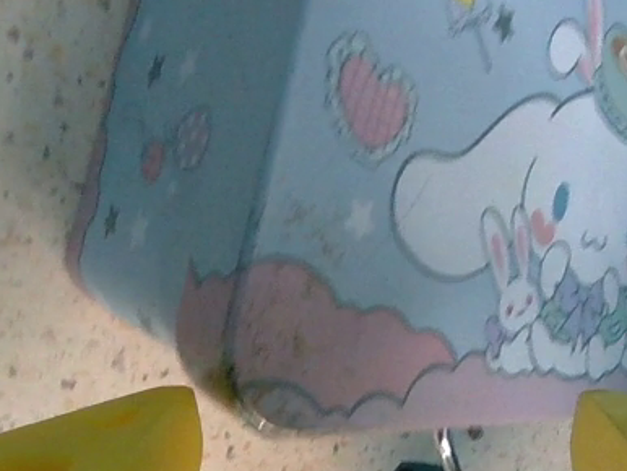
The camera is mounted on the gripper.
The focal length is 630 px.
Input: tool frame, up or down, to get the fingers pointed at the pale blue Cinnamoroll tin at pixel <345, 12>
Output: up
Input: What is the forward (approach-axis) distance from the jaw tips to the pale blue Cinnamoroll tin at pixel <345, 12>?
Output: roughly 24 mm
